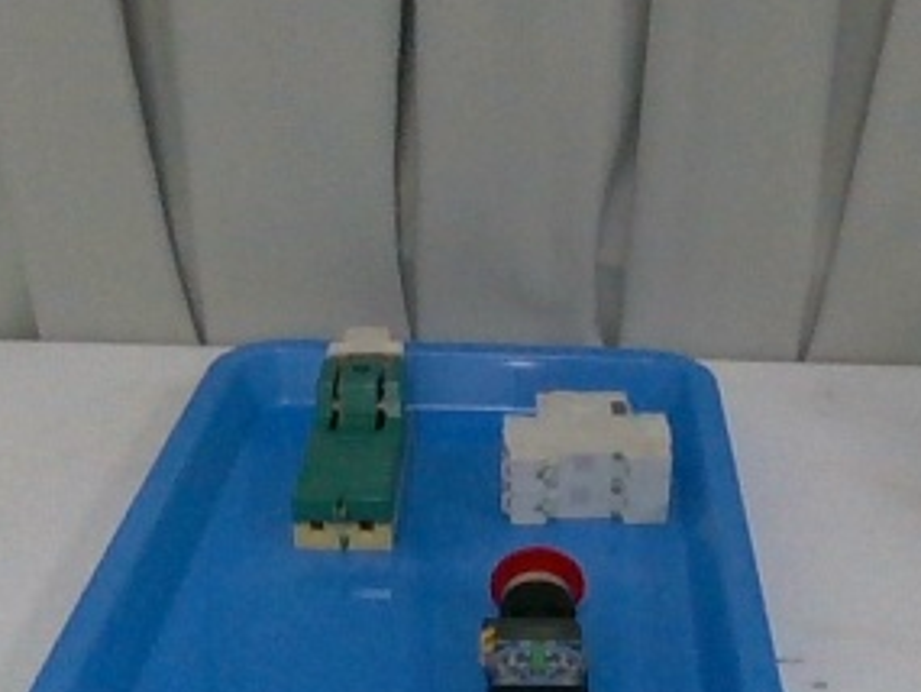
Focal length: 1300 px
Input: Compare the depth of the button and the block; which is closer to the camera?
a) the button b) the block
Output: a
Input: The block — how wide is it in reality?
a) 35 mm b) 16 mm c) 75 mm
Output: c
Input: Can you estimate how far the button located at (538, 641) is from the block located at (583, 464)?
a) 265 mm b) 131 mm
Output: b
Input: What's the depth of the switch in this frame?
a) 293 mm b) 77 mm c) 150 mm d) 572 mm
Output: d
Input: What's the as-the-crow-flies distance from the tray located at (240, 654) to the switch located at (350, 476)?
a) 101 mm b) 302 mm c) 145 mm d) 209 mm
Output: a
Input: Where along the depth axis is the tray, counting from the camera?
a) 509 mm b) 1037 mm
Output: a
